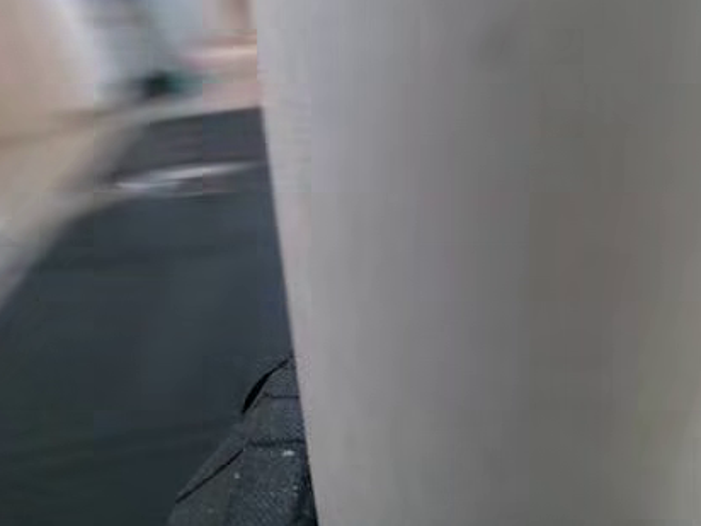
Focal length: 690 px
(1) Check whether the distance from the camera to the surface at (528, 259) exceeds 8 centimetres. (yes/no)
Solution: no
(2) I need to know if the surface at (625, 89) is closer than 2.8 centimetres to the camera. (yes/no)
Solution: no
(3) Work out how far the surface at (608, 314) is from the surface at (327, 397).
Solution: 2 centimetres
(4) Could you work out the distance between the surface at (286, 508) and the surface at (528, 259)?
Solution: 3 centimetres
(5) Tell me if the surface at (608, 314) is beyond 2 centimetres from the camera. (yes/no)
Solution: yes
